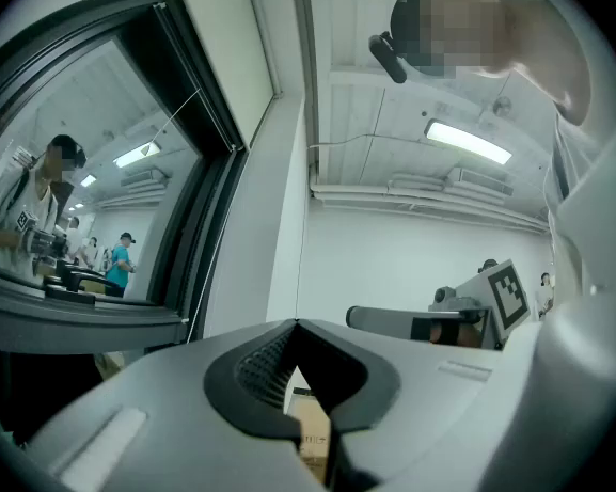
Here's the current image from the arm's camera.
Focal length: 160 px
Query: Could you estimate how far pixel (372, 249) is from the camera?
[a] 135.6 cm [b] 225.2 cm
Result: [b]
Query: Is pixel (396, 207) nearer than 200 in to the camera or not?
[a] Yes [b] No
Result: [a]
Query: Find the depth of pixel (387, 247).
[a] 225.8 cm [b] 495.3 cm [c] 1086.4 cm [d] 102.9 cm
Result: [a]
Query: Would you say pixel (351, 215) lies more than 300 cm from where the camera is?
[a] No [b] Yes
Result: [a]
